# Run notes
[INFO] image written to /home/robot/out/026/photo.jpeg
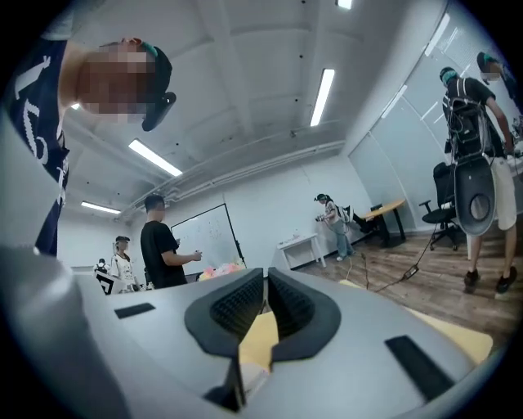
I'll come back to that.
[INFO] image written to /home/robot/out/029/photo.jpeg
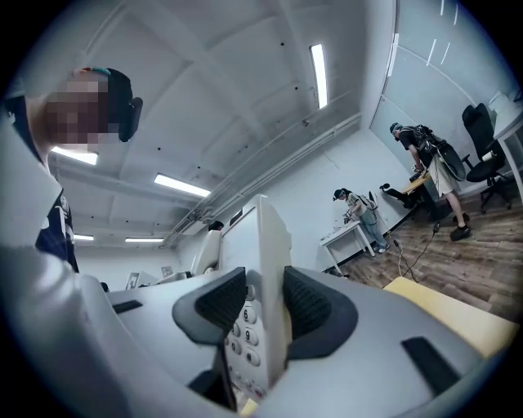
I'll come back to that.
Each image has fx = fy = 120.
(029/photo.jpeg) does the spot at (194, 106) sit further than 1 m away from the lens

Yes.

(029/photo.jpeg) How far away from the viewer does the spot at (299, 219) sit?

Roughly 3.18 m.

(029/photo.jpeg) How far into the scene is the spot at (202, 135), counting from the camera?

That's 2.42 m.

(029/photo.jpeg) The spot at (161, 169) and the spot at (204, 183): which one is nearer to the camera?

The spot at (161, 169) is closer.

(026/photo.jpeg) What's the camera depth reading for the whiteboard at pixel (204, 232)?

Maybe 1.80 m.

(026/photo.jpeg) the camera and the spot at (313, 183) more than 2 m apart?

Yes.

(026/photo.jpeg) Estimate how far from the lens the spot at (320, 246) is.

Roughly 3.05 m from the viewpoint.

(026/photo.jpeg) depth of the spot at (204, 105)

Somewhere near 2.03 m.

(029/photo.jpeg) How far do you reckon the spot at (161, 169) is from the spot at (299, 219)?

It's about 3.77 m.

